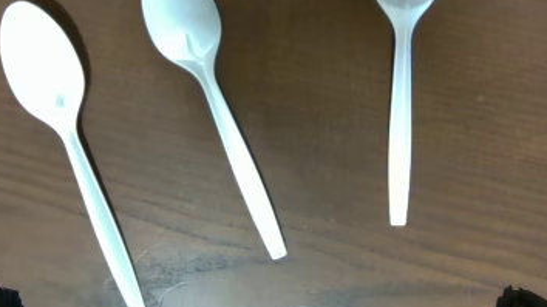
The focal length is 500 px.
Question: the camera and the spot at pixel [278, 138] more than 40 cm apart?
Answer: no

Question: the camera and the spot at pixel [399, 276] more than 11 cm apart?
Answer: yes

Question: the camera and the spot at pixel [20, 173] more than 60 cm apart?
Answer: no

